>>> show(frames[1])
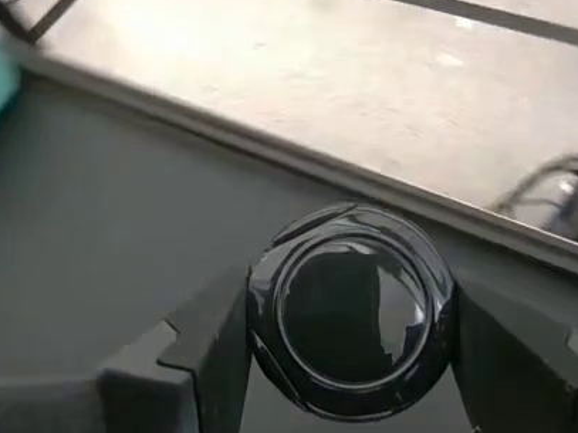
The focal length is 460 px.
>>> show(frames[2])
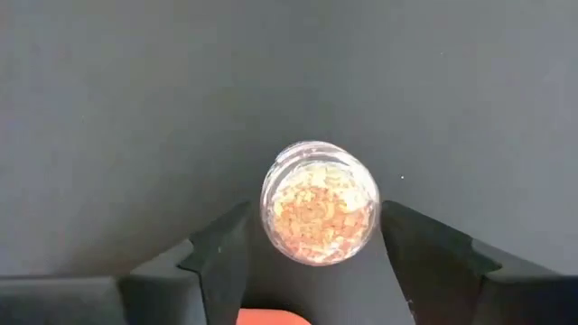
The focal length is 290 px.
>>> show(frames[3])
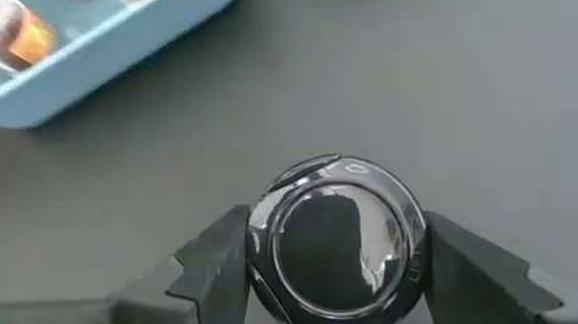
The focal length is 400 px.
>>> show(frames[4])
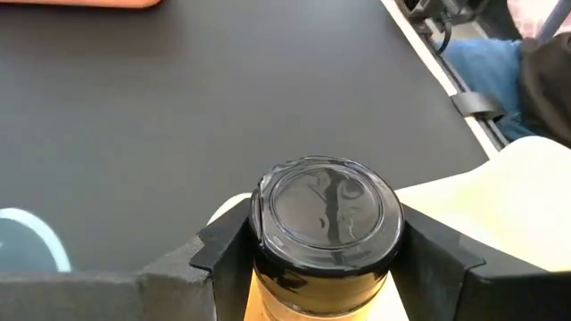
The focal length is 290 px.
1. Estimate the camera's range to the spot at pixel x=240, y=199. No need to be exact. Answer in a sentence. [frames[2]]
Its depth is about 146 millimeters.
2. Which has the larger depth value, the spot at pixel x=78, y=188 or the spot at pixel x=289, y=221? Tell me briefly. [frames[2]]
The spot at pixel x=78, y=188, by depth.
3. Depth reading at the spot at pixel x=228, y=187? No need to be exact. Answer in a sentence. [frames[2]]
It's 145 millimeters away.
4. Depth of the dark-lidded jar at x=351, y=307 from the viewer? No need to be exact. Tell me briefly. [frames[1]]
Estimated at 89 millimeters.
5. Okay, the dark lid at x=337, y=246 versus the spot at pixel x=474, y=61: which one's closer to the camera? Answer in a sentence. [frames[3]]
That would be the dark lid at x=337, y=246.
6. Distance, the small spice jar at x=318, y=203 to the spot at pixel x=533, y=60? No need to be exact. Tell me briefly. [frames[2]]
About 133 millimeters, straight-line.
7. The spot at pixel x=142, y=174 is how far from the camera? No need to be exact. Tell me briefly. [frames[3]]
Close to 231 millimeters.
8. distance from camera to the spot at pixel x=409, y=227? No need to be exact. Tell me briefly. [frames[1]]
96 millimeters or so.
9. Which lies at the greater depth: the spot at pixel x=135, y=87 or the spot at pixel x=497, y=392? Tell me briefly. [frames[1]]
Probably the spot at pixel x=135, y=87.
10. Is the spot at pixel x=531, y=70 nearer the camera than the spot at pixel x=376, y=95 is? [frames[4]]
No
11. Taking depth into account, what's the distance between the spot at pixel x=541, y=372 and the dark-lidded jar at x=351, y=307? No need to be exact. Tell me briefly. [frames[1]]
About 35 millimeters.
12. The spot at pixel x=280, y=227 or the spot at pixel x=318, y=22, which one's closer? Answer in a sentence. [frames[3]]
The nearer one is the spot at pixel x=280, y=227.
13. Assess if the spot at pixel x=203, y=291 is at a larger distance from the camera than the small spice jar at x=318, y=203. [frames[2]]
No
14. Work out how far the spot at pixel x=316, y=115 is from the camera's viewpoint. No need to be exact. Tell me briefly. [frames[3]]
Approximately 222 millimeters.
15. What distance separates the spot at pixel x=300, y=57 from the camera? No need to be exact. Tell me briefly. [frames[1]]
About 1501 millimeters.
